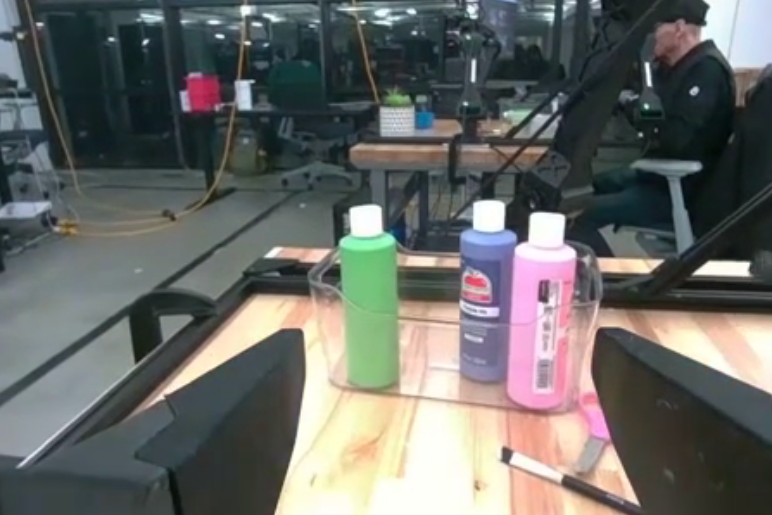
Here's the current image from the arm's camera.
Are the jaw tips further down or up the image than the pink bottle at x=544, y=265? down
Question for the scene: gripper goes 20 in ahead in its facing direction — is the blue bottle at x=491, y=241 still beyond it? no
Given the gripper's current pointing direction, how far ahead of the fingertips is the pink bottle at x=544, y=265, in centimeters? roughly 31.2 cm
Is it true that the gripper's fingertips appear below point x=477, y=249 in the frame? yes
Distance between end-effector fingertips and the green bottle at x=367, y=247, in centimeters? roughly 36.0 cm
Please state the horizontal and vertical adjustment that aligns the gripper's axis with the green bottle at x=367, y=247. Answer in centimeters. left by 4.6 cm and down by 9.7 cm
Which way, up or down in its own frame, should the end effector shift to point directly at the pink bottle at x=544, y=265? down
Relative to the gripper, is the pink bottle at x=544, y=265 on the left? no
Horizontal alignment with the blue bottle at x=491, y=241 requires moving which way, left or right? right
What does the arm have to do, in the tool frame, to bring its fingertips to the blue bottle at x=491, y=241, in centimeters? right by 5.9 cm, down by 9.6 cm and forward by 35.6 cm
